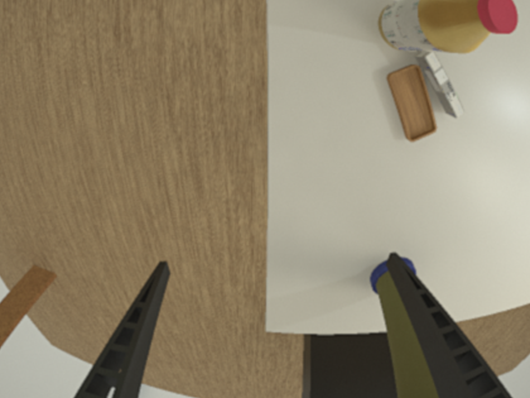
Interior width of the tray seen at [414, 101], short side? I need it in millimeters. 42 millimeters
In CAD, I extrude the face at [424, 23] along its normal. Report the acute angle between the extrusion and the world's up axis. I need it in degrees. 89°
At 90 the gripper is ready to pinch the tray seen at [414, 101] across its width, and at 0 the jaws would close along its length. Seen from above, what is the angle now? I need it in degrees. 64°
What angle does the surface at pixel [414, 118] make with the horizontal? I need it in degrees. 0°
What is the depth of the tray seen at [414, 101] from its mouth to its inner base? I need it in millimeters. 8 millimeters
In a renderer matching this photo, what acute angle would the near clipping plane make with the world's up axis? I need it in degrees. 59°
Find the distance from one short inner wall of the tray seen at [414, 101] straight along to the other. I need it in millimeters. 92 millimeters
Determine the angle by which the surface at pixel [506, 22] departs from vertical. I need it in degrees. 90°
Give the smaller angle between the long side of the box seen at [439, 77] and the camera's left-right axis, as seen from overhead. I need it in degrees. 49°
